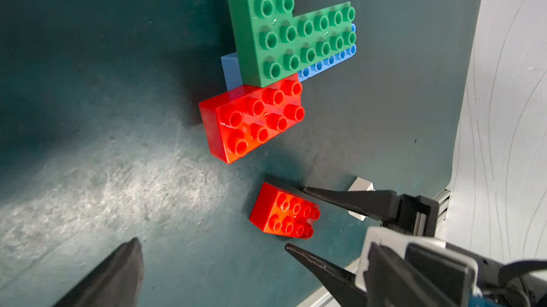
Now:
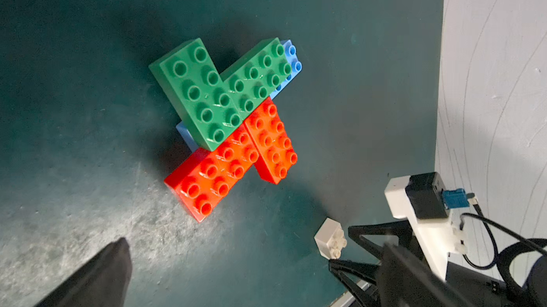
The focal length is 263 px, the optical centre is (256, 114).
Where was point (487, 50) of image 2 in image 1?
[529, 17]
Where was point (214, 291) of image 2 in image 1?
[250, 238]
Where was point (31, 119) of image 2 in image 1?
[71, 20]
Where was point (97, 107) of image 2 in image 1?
[142, 19]
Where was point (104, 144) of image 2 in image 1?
[149, 64]
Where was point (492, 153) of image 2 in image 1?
[519, 128]
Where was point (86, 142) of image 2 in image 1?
[131, 59]
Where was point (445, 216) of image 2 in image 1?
moved
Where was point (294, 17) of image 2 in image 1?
out of view
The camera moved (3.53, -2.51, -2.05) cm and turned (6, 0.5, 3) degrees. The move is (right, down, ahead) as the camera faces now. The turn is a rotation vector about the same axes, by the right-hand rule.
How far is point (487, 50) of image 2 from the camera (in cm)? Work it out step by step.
Same point in image 1: (529, 17)
Lens distortion: small, but non-square pixels can throw off triangulation
Estimated depth ≈ 56.7 cm
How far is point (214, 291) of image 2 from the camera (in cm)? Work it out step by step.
Same point in image 1: (250, 238)
Lens distortion: small, but non-square pixels can throw off triangulation
Estimated depth ≈ 22.6 cm
